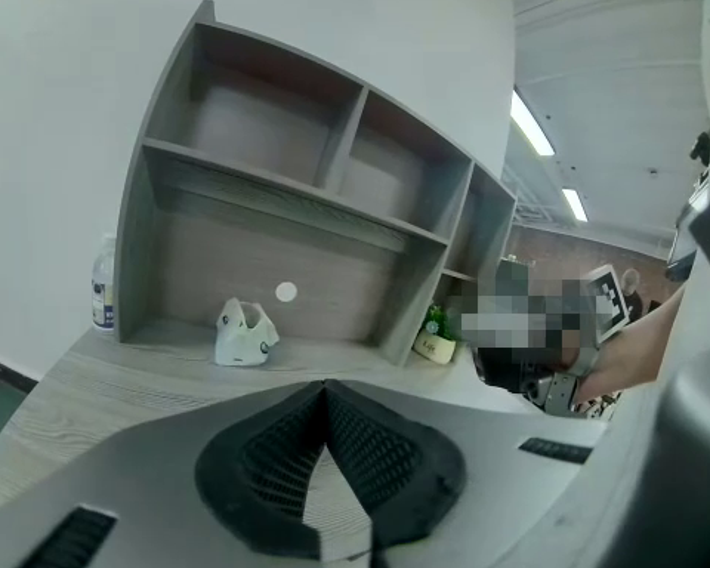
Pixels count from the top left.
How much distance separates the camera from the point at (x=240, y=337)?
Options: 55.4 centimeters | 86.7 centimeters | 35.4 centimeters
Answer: 35.4 centimeters
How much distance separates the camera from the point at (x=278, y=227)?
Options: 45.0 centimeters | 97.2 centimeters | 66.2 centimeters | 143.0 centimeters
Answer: 45.0 centimeters
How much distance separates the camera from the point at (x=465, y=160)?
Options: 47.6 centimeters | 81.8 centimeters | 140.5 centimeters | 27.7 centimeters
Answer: 47.6 centimeters
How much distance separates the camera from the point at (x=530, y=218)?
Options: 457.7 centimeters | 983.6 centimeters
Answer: 457.7 centimeters
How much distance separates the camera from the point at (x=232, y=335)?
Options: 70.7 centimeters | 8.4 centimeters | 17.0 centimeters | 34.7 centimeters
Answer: 34.7 centimeters
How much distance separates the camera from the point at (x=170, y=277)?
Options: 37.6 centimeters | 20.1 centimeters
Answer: 37.6 centimeters
